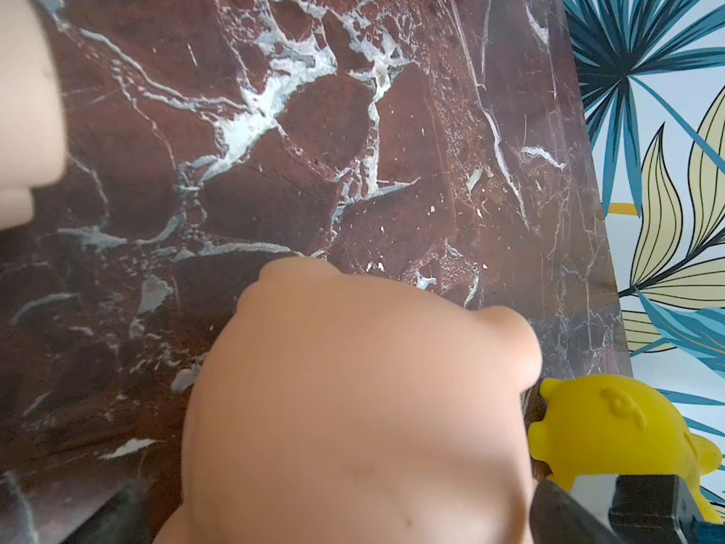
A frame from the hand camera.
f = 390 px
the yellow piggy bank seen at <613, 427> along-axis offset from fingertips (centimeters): 14.4
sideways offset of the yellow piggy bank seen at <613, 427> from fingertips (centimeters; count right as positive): 20.2
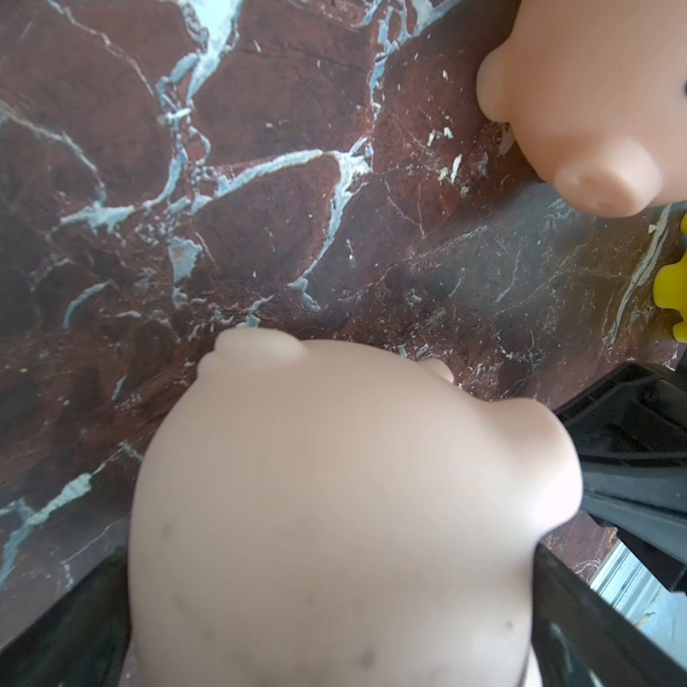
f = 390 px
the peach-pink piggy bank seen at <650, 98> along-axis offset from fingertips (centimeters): 7.4
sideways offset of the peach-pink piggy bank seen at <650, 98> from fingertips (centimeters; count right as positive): 9.9
